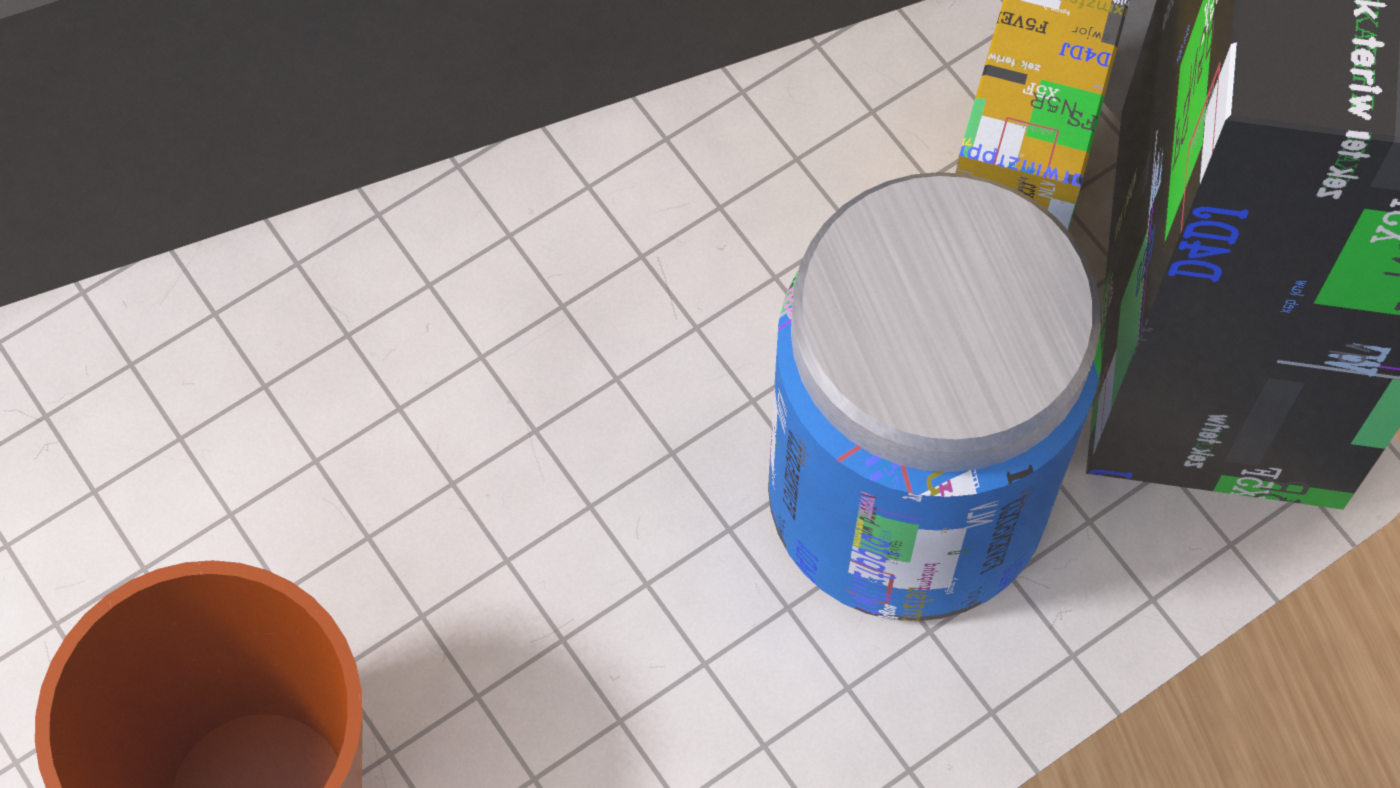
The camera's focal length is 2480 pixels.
camera depth of the surface at (929, 320) ... 50.5 cm
est. distance the surface at (373, 125) to the jar @ (929, 393) ... 18.6 cm
camera-to-jar @ (929, 393) distance ... 49.8 cm
the surface at (825, 429) / the surface at (385, 4) distance ... 14.9 cm
the surface at (1356, 59) observed depth ... 44.9 cm
